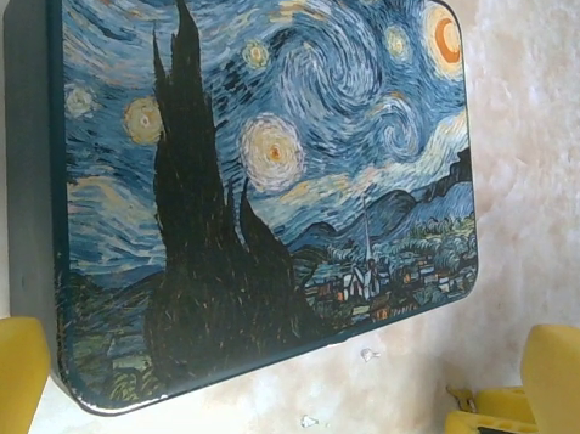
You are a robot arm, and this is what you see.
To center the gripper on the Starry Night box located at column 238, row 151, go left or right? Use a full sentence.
In the photo, the Starry Night box located at column 238, row 151 is found to the left of the gripper.
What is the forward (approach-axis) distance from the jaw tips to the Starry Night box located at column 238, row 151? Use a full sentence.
To be level with the Starry Night box located at column 238, row 151, the gripper must still advance 0.054 m.
